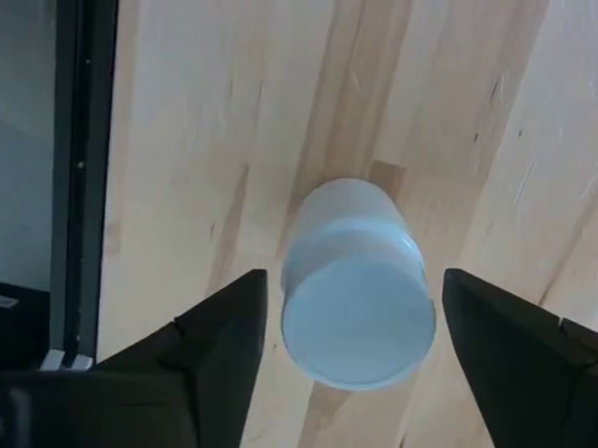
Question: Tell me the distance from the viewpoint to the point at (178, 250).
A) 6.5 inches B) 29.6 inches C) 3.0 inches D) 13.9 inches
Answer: A

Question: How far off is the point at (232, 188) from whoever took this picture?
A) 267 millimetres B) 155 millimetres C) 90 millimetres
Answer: B

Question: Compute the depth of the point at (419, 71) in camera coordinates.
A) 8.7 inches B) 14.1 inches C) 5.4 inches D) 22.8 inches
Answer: C

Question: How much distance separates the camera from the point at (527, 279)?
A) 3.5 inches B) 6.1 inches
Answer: B

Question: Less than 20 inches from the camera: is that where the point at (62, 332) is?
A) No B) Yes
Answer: B

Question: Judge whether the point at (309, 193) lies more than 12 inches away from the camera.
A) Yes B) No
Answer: B

